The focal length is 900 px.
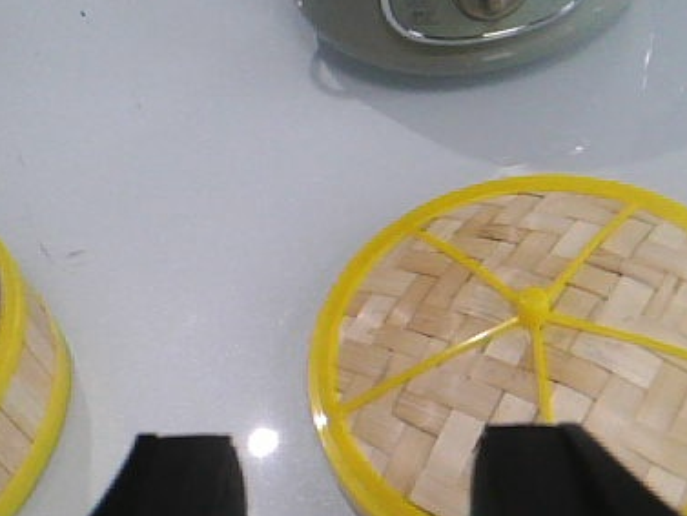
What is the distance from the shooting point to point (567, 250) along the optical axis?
0.433 m

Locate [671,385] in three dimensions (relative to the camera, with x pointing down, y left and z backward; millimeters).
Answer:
(54, -138, -382)

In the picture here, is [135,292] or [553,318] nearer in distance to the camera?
[553,318]

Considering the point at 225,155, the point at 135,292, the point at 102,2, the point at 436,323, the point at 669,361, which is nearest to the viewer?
the point at 669,361

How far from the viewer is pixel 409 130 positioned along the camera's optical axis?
0.560 m

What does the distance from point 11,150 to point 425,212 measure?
308mm

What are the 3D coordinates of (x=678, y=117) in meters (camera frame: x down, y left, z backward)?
(-0.082, -0.195, -0.525)

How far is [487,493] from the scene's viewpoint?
98mm

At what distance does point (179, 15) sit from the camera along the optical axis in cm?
69.2

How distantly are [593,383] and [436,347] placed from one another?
71 mm

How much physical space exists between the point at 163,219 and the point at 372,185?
13.0 cm

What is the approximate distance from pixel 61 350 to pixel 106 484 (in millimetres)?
79

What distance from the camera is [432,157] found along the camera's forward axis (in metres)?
0.541

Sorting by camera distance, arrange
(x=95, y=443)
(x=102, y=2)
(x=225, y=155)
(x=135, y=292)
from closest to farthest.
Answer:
(x=95, y=443)
(x=135, y=292)
(x=225, y=155)
(x=102, y=2)

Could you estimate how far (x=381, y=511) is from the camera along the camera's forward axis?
380 millimetres

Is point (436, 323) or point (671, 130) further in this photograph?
point (671, 130)

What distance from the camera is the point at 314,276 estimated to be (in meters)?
0.497

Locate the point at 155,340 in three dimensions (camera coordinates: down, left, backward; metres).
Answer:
(0.045, 0.102, -0.488)

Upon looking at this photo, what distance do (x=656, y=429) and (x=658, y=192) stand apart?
6.52 inches

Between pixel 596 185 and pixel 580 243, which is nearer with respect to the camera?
pixel 580 243

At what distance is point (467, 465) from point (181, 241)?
23.6cm

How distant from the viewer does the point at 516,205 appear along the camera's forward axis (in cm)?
47.0

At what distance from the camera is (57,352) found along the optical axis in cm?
47.0
